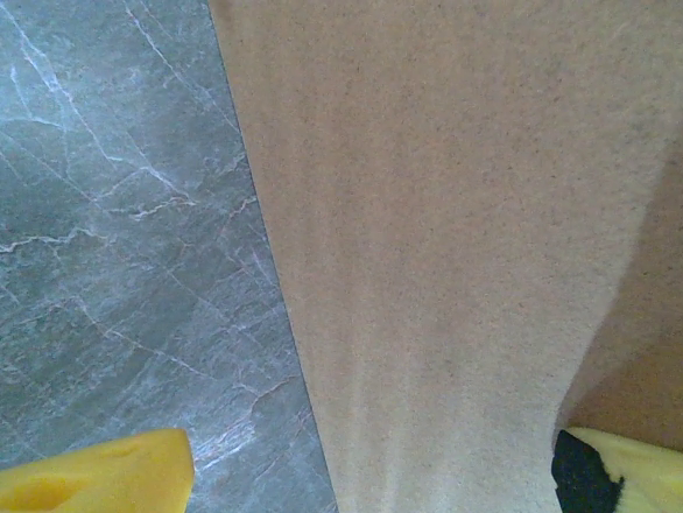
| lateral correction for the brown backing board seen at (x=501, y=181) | right |
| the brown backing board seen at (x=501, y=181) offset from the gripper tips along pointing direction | 0.4 in |
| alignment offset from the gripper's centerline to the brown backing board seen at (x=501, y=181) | right: 0.9 in; up: 2.1 in |
